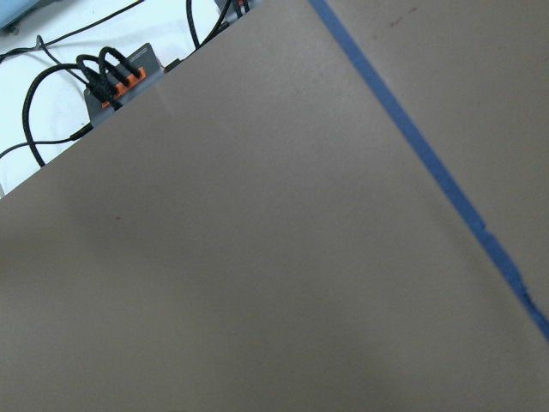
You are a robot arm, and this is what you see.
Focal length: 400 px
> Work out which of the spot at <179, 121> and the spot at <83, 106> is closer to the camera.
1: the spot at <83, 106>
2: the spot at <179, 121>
2
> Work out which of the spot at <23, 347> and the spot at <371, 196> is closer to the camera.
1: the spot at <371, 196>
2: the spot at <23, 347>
1
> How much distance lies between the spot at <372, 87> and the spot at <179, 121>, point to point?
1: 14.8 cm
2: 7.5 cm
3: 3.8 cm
1
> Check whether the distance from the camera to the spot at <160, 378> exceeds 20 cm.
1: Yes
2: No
1
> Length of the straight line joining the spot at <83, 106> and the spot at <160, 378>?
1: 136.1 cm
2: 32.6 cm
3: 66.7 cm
2
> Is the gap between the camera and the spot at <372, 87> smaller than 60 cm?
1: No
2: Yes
2
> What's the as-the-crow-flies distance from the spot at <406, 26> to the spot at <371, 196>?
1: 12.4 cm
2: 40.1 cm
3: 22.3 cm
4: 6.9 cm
1
